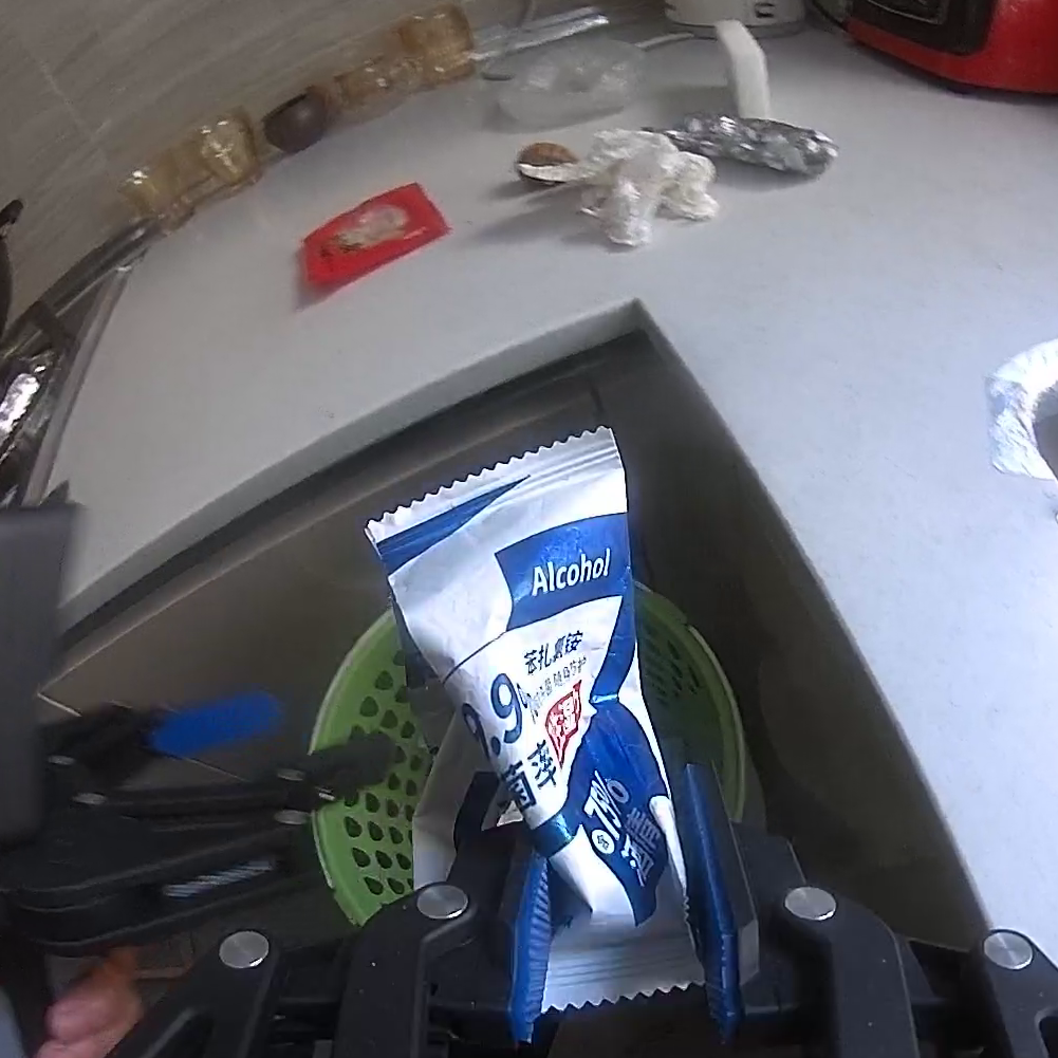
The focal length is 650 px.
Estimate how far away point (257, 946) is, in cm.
6.6
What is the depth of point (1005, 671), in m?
0.174
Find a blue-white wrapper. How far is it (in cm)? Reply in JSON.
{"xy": [508, 568], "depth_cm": 10.2}
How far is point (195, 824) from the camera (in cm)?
13.4
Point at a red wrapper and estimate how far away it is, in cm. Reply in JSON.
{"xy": [391, 224], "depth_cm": 35.3}
